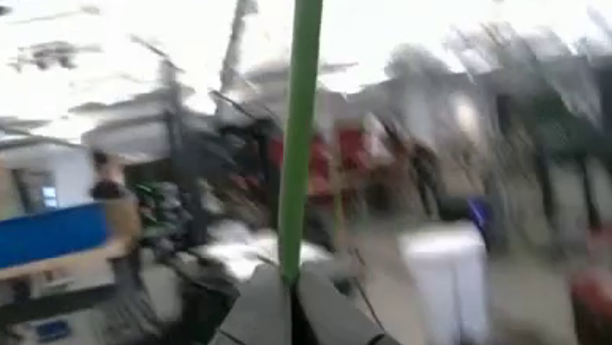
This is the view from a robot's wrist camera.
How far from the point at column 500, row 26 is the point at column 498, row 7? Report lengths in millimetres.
143 mm

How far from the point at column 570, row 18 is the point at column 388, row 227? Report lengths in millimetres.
2094 mm

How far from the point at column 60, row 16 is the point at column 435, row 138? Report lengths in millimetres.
3114 mm

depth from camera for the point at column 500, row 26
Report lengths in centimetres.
427.3 cm

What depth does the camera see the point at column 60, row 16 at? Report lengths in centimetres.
358.0 cm

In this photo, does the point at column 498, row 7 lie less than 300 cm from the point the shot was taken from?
No

